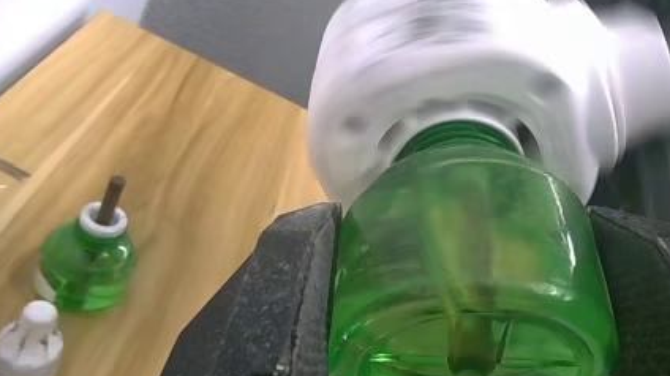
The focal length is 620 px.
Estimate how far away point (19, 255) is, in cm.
24.9
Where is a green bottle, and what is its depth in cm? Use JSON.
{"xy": [468, 296], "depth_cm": 7.6}
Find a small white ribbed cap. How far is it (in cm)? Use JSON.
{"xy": [24, 343], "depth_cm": 20.3}
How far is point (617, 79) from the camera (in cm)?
13.4
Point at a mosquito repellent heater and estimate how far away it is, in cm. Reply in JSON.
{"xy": [474, 76], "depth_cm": 11.2}
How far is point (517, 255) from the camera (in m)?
0.08
